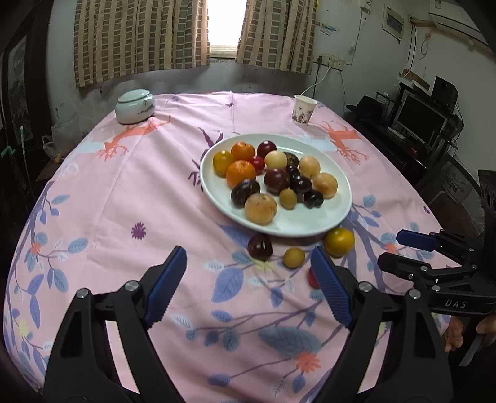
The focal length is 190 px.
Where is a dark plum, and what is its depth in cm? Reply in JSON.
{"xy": [260, 246], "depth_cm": 21.5}
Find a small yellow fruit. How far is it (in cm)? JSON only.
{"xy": [294, 257], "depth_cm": 21.0}
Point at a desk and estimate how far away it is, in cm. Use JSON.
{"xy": [124, 201], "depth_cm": 26.1}
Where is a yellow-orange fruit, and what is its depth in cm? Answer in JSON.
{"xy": [339, 241], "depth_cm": 21.8}
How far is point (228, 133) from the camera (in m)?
0.44
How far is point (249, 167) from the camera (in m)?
0.28
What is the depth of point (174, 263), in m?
0.10
